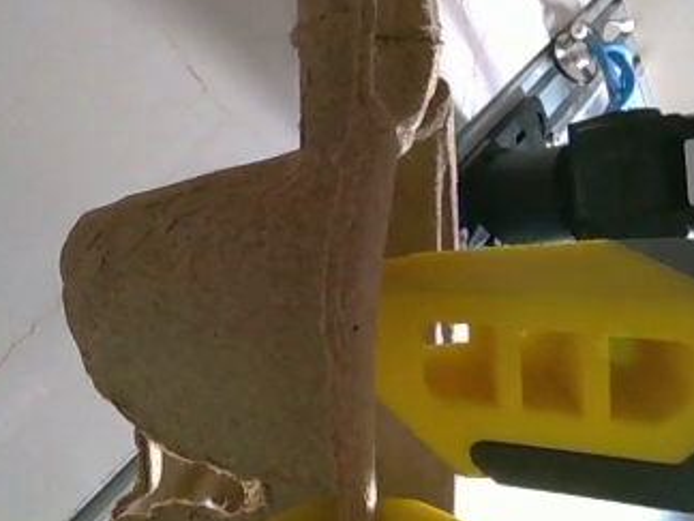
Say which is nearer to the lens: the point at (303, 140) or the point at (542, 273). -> It's the point at (303, 140).
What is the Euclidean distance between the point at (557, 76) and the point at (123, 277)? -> About 602 mm.
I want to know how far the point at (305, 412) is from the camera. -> I'd estimate 88 mm.
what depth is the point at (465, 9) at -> It's about 558 mm away.
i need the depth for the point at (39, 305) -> Estimated at 324 mm.
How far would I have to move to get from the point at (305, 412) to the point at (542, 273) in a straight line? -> Roughly 44 mm in a straight line.
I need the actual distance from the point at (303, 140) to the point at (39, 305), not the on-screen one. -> Straight line: 265 mm.
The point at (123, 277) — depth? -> The point at (123, 277) sits about 98 mm away.
